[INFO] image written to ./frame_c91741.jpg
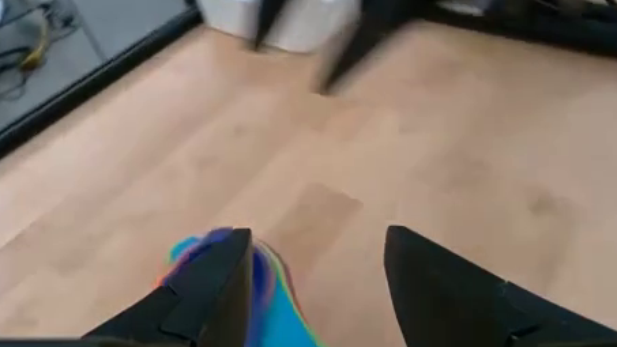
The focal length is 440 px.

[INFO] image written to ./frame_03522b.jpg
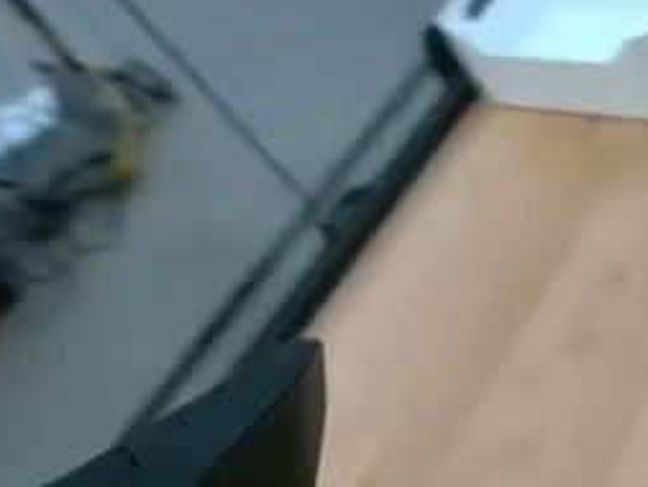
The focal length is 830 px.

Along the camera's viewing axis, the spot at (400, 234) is 24.3 inches out.
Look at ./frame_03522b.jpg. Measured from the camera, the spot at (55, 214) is 109.6 inches away.
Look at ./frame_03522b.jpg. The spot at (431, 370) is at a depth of 20.4 inches.
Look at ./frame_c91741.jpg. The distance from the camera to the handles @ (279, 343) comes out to 8.6 inches.
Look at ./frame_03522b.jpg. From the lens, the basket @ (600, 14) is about 25.5 inches away.
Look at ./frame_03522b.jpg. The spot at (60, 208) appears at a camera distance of 109.5 inches.
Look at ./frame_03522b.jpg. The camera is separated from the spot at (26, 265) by 103.6 inches.
